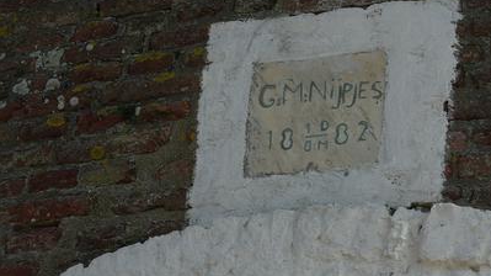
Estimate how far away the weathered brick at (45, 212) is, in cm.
321.9
